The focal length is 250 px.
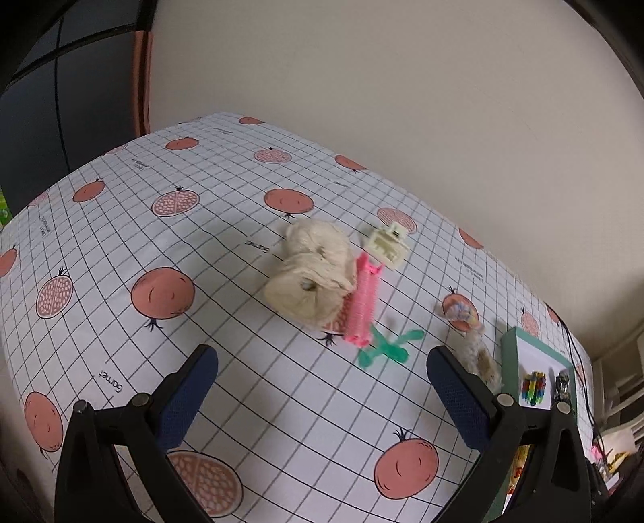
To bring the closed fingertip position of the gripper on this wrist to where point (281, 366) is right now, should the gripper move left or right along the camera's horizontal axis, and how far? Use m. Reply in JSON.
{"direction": "left", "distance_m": 0.033}

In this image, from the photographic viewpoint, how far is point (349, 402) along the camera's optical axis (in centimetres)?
19.8

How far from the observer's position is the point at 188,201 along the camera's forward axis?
0.298m

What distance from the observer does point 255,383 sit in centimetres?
18.9

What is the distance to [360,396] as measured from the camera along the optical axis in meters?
0.204

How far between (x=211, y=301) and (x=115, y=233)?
0.178 m

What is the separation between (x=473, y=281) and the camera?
13.81 inches

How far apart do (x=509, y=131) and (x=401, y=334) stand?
1.453ft

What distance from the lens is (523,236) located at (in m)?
0.394

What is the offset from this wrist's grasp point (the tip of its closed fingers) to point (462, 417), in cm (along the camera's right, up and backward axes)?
(5.2, -1.7, 6.1)

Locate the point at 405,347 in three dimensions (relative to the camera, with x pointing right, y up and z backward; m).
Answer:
(0.091, -0.076, -0.246)

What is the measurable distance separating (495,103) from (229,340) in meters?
0.576

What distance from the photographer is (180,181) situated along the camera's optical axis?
32.2cm

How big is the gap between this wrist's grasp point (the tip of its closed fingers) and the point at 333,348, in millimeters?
103

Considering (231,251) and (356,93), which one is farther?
(356,93)

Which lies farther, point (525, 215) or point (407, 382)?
point (525, 215)

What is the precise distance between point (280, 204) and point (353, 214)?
110 millimetres

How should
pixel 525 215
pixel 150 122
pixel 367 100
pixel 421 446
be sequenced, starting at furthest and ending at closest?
pixel 150 122, pixel 367 100, pixel 525 215, pixel 421 446

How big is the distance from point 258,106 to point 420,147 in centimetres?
46.1

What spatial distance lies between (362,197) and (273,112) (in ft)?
1.292

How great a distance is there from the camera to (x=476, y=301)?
0.323 metres

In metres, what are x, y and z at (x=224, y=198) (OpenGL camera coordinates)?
(-0.135, 0.110, -0.318)

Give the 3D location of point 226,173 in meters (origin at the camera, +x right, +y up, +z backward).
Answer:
(-0.153, 0.169, -0.357)

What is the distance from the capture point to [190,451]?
0.449 ft

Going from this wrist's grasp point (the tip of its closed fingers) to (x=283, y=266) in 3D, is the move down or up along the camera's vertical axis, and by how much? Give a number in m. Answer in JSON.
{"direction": "up", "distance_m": 0.044}

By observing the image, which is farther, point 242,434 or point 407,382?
point 407,382

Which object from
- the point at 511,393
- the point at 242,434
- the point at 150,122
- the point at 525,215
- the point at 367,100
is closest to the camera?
the point at 242,434
